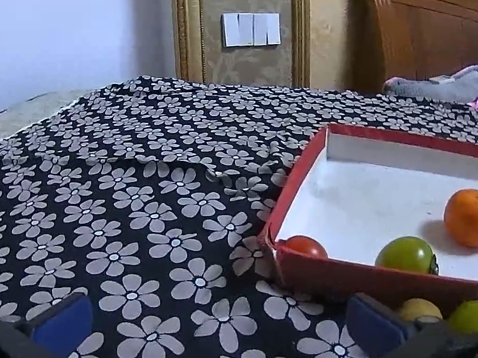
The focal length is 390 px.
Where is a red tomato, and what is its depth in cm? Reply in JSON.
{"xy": [305, 245], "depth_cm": 20.7}
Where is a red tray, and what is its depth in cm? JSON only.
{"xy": [429, 284], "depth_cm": 16.5}
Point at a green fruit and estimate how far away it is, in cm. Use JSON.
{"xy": [475, 315], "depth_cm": 14.3}
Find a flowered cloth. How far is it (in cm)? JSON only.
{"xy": [128, 209], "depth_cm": 29.8}
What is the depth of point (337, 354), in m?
0.167
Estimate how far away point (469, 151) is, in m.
0.300
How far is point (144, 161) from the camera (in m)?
0.355
